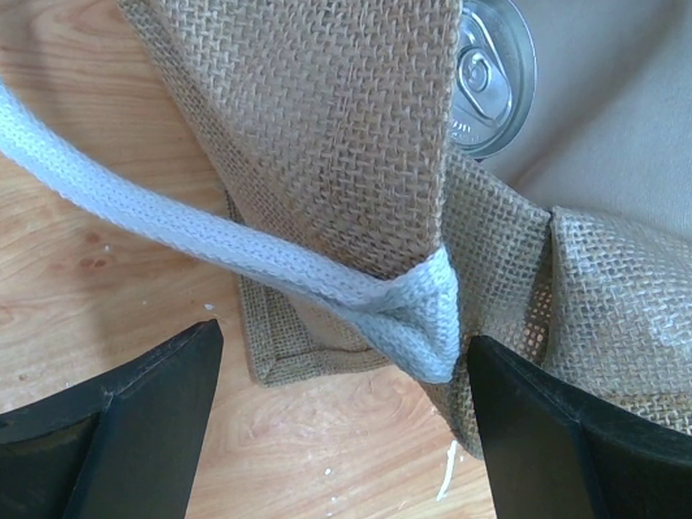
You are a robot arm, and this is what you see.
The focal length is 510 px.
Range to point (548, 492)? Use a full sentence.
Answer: From the viewpoint of this photo, point (548, 492) is 0.089 metres away.
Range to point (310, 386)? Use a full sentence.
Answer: From the viewpoint of this photo, point (310, 386) is 0.253 metres away.
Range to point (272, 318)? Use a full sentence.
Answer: From the viewpoint of this photo, point (272, 318) is 0.245 metres away.
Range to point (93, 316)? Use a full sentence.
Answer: From the viewpoint of this photo, point (93, 316) is 0.216 metres away.
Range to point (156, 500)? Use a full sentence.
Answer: From the viewpoint of this photo, point (156, 500) is 0.101 metres away.
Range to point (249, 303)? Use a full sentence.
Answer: From the viewpoint of this photo, point (249, 303) is 0.241 metres away.
